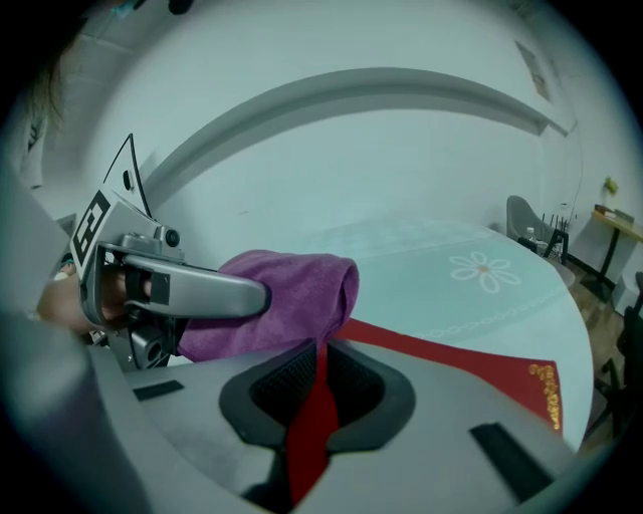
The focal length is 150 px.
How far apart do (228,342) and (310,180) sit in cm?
77.2

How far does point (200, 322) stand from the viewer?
0.290 feet

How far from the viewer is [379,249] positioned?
0.43 metres

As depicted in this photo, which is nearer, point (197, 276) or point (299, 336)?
point (197, 276)

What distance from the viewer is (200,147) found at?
0.60 meters

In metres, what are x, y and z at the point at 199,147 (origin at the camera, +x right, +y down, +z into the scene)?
(-0.682, -0.640, 0.592)

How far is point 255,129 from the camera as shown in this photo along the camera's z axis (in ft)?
1.93

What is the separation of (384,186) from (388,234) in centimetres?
35.5

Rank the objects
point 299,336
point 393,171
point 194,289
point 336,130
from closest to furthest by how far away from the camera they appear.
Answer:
1. point 194,289
2. point 299,336
3. point 336,130
4. point 393,171

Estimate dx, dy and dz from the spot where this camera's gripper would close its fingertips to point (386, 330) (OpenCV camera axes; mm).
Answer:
(75, 20, 36)

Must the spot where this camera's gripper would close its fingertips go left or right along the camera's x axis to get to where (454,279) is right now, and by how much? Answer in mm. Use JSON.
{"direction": "right", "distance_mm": 257}

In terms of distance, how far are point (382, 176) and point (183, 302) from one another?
0.86m

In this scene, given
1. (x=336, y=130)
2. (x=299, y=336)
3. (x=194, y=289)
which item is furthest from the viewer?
(x=336, y=130)

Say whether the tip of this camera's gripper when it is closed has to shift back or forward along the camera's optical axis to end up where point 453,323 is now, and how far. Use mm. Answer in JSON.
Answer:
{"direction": "forward", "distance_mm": 54}

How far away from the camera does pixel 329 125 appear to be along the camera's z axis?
1.921ft

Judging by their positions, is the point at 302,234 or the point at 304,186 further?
the point at 302,234

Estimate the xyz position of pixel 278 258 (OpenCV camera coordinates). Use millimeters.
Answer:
(-32, -2, 113)

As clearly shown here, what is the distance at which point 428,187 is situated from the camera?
68.3cm

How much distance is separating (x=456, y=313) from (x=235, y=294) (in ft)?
0.89

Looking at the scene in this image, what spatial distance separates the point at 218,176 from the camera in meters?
0.69

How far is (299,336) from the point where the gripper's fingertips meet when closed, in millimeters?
11

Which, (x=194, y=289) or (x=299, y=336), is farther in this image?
(x=299, y=336)

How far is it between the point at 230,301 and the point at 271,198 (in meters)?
0.79

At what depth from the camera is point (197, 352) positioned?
81mm

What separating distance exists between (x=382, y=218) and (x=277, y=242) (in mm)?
592

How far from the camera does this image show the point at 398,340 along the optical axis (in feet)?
0.42

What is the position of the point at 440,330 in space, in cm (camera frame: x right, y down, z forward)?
(16.0, 9.4, 16.1)
